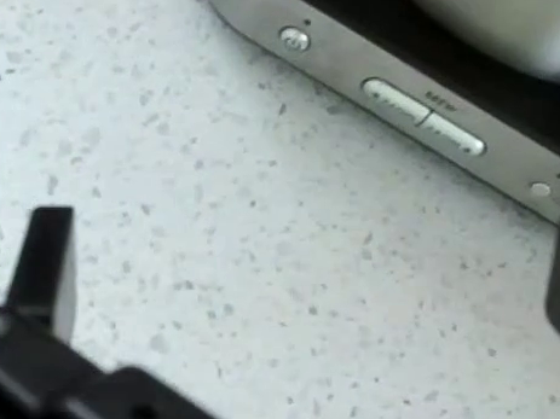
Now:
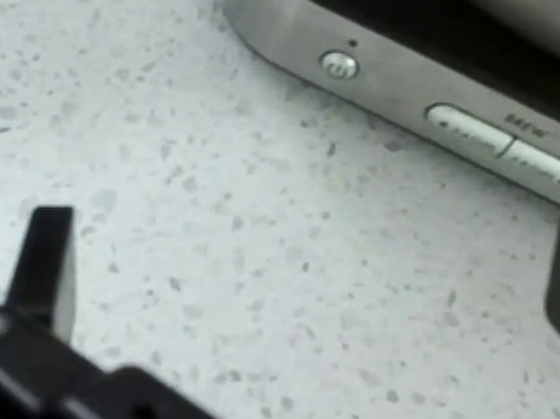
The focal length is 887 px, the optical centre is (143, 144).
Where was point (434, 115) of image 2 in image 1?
[369, 87]
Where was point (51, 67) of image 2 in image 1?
[52, 20]
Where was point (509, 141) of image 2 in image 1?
[427, 113]
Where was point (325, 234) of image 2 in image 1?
[271, 179]
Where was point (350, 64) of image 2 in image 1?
[303, 39]
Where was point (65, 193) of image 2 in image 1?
[59, 128]
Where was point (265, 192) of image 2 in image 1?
[224, 140]
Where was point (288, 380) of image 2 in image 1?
[231, 292]
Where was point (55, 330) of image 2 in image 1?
on the gripper
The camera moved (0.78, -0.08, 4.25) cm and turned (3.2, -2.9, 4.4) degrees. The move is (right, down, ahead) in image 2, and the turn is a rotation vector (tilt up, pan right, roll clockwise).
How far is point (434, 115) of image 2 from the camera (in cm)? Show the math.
Match in image 1: (369, 87)
Lens distortion: small
With the camera's turn undone = (369, 87) rotated by (-3.2, 2.9, -4.4) degrees = (414, 117)
Parallax in x = 414 - 434 = -20 px
Pixels from centre = 414 - 143 = 271 px
Depth = (focal length * move right - pixels from centre * move ahead) / parallax = (887 * 0.78 - 271 * 4.25) / (-20) = (691.86 - 1151.75) / (-20) = -459.89 / (-20) = 23.0 cm
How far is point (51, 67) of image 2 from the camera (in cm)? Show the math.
Match in image 1: (52, 20)
Lens distortion: small
With the camera's turn undone = (52, 20) rotated by (-3.2, 2.9, -4.4) degrees = (90, 76)
Parallax in x = 90 - 51 = 39 px
Pixels from centre = 90 - 143 = -53 px
Depth = (focal length * move right - pixels from centre * move ahead) / parallax = (887 * 0.78 - (-53) * 4.25) / 39 = (691.86 - (-225.25)) / 39 = 917.11 / 39 = 23.5 cm
